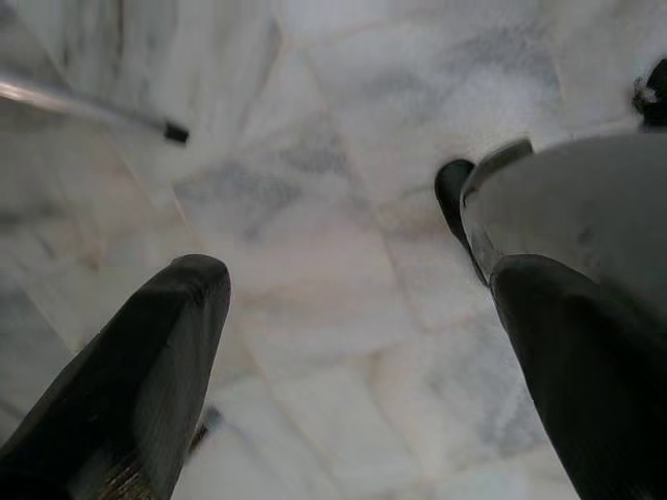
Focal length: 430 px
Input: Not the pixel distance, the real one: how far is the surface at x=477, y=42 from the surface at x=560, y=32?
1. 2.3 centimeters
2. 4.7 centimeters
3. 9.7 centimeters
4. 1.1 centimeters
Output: 3
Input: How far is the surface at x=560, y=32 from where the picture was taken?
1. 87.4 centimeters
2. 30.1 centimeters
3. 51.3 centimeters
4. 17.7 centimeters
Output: 3
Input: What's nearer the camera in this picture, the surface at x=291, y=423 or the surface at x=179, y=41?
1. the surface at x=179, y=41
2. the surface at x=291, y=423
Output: 1
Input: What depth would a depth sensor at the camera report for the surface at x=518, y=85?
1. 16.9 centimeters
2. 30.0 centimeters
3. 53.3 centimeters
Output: 3
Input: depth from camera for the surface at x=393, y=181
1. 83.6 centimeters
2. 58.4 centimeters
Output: 2
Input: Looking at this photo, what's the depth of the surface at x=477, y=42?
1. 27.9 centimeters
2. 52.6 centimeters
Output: 2
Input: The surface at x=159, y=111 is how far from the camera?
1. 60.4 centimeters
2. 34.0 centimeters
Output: 1
